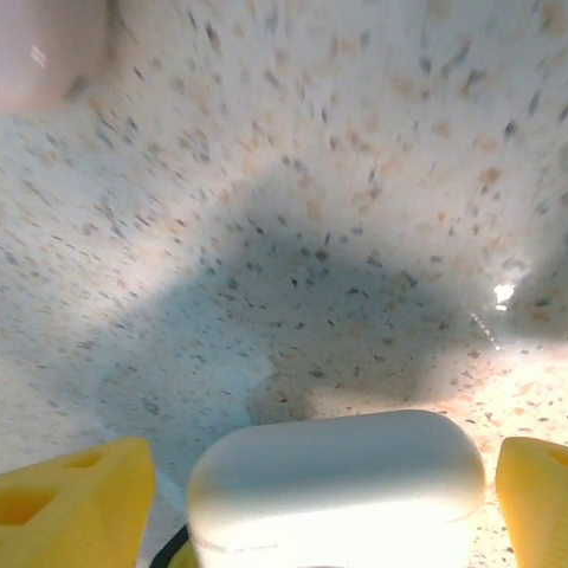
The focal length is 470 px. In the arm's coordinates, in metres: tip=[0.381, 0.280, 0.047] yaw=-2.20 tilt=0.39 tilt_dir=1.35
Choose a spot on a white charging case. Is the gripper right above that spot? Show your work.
White charging case: pixel (369, 490)
Going straight down, the gripper lands at: (324, 460)
Gap right in the picture ≈ 0.011 m
Gap up in the picture ≈ 0.004 m
Picture right, in the arm's axes = (cos(yaw), sin(yaw)) = (cos(-2.20), sin(-2.20)) = (-0.589, -0.808)
Picture up, in the arm's axes = (-sin(yaw), cos(yaw)) = (0.808, -0.589)
Move = gap right × picture right + gap up × picture up = 0.011 × (-0.589, -0.808) + 0.004 × (0.808, -0.589) = (-0.003, -0.011) m
Target = tip + move = (0.381, 0.280) + (-0.003, -0.011) = (0.378, 0.269) m
Distance to move = √((-0.003)² + (-0.011)²) = 0.011 m
Lined up (within 0.02 m)? 0.011 < 0.02, so yes
